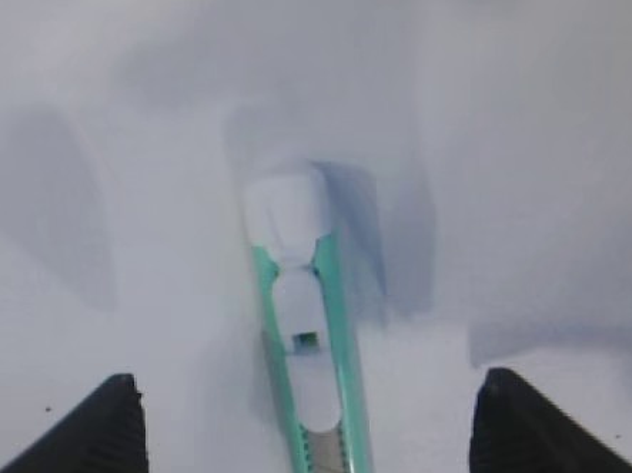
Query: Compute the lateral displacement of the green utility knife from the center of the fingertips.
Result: 2 mm right
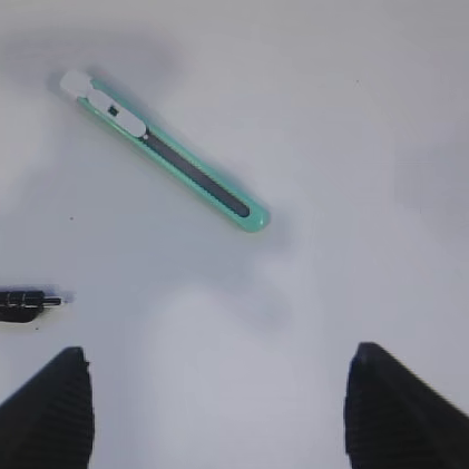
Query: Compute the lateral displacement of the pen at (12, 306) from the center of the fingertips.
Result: 99 mm left
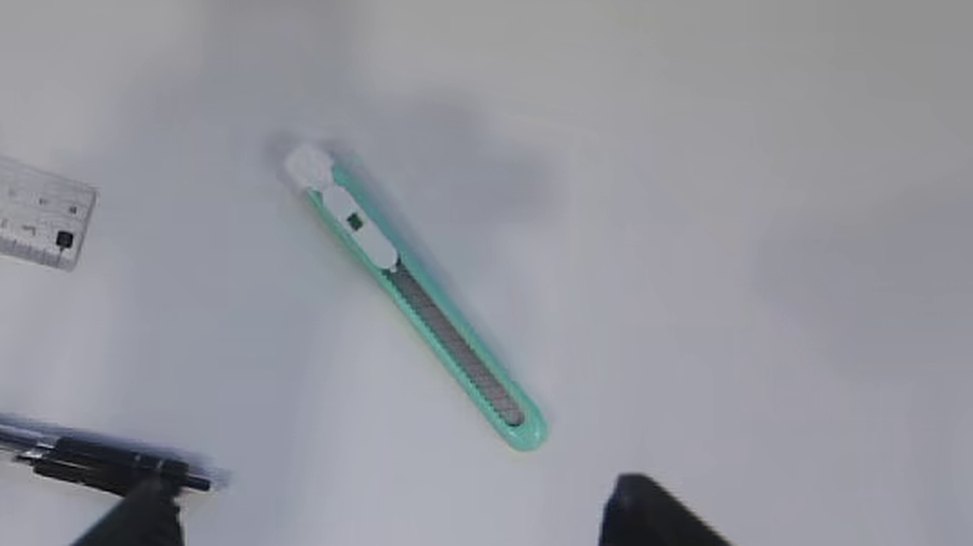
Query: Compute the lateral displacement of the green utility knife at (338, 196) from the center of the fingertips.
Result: 12 mm left
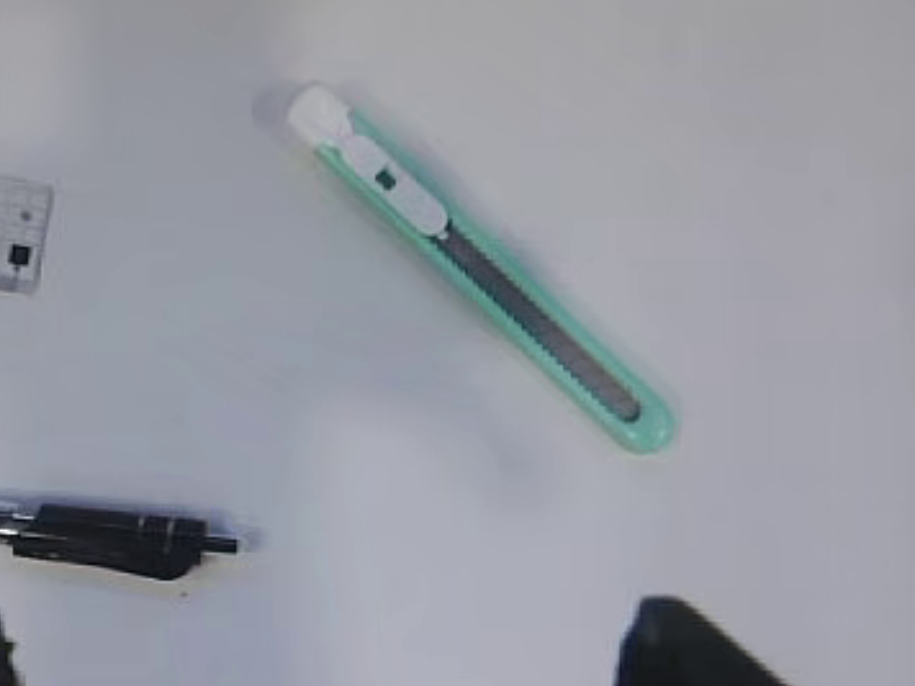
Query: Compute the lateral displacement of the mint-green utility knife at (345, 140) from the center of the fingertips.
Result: 14 mm right
